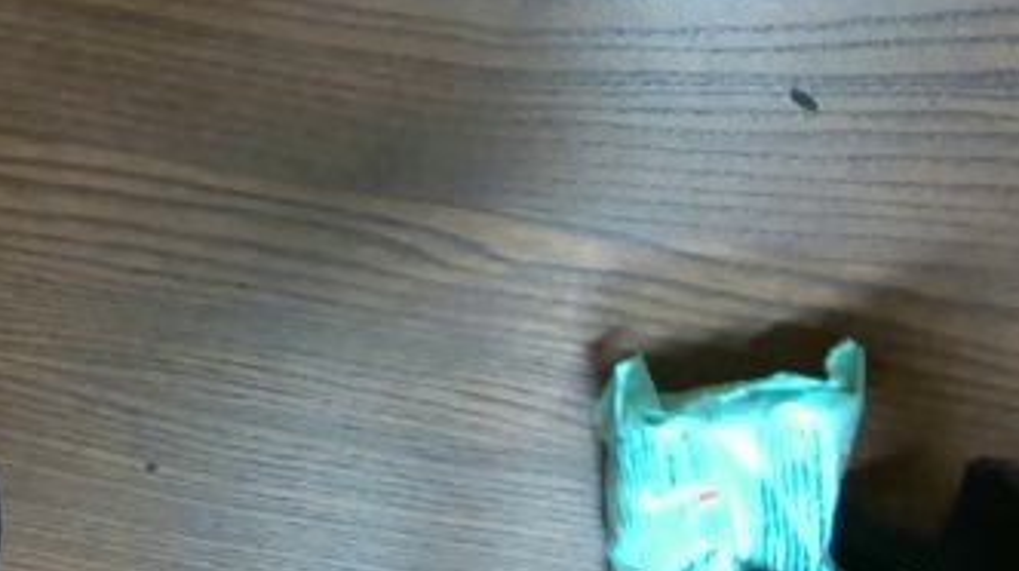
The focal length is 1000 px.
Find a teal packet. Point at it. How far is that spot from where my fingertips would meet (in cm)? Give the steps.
Where the fingertips would meet: pixel (448, 504), depth ≈ 9.5 cm
Teal packet: pixel (732, 452), depth ≈ 26.7 cm
Forward = object depth - fingertip depth = 26.7 - 9.5 = 17.2 cm
Right of the fingertips ≈ 7.4 cm
Down from the fingertips ≈ 4.7 cm
Straight-line distance = sqrt(forward^2 + right^2 + down^2) = sqrt(17.2^2 + 7.4^2 + 4.7^2) = 19.3 cm
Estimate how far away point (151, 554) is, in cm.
31.0
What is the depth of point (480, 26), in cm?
26.9
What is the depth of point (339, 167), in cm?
27.9
